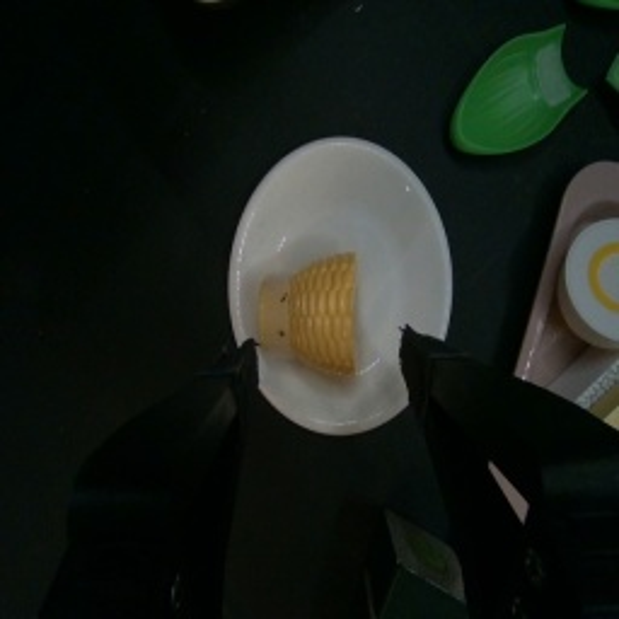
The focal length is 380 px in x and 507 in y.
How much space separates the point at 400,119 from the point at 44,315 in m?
0.20

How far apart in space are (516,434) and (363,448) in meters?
0.11

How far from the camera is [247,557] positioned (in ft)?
0.62

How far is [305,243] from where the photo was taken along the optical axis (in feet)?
0.60

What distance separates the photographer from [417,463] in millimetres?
182

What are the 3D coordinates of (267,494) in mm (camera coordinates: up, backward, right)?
(-68, -188, -21)

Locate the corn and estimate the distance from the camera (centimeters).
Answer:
[317,310], 14.9 centimeters

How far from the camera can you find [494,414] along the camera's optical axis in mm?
85

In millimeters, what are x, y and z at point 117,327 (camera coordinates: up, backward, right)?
(-7, -194, -98)

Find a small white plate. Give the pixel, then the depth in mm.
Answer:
[400,233], 177 mm

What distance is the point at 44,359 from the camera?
19.8 centimetres

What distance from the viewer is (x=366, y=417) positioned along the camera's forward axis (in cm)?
17.6

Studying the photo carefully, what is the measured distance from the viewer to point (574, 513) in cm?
7.1

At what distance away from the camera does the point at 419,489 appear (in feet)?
0.60

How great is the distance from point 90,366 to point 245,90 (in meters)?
0.13

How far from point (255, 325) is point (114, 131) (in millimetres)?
106
